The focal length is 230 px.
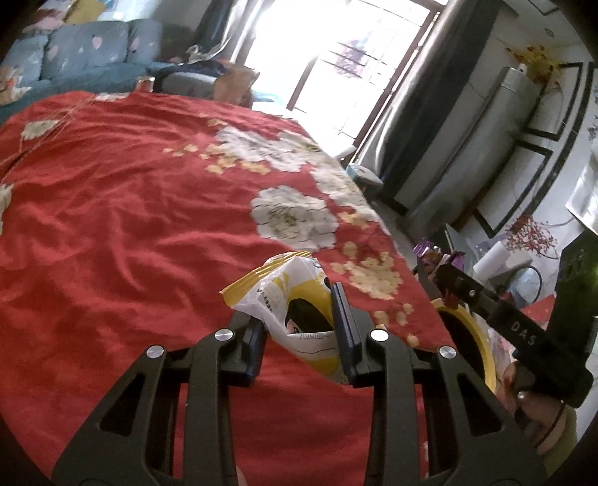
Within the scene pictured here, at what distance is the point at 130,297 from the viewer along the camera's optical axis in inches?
4.83

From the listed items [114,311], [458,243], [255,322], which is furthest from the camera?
[458,243]

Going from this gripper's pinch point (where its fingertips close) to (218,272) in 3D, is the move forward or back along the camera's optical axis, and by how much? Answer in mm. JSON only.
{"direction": "forward", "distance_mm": 40}

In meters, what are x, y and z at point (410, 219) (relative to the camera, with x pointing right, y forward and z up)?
(0.911, 1.716, 0.155)

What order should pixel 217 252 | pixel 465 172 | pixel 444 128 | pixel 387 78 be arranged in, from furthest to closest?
pixel 387 78 → pixel 444 128 → pixel 465 172 → pixel 217 252

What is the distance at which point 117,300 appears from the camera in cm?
11.4

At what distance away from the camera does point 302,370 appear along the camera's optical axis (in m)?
0.142

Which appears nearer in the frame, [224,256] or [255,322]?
[255,322]

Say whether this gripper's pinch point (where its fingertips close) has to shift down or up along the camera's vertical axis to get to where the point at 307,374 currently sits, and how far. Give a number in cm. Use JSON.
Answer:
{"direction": "down", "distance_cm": 6.0}

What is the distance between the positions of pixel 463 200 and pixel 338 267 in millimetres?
1744

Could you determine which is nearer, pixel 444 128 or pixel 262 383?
pixel 262 383

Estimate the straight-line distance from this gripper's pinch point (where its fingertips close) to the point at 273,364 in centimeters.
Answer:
5.3

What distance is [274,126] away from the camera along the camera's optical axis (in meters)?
0.491

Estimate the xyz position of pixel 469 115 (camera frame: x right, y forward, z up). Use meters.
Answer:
(1.407, 1.297, 1.011)

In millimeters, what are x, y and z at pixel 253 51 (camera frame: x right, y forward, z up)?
(-495, 1884, 2051)

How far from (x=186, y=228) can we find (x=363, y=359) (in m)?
0.178

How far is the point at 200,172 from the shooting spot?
0.245 meters

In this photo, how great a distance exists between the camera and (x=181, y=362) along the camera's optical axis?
6.4 centimetres

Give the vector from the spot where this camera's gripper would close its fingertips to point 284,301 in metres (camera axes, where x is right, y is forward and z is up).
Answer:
(-0.006, -0.029, 0.006)

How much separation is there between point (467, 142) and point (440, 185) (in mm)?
417

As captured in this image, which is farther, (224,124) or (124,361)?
(224,124)

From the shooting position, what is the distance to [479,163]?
1225 millimetres

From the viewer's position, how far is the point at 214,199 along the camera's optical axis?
229 millimetres

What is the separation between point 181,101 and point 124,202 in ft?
1.281

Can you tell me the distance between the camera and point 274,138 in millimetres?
440

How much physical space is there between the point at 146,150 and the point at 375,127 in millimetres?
2045

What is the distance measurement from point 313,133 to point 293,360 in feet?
4.256
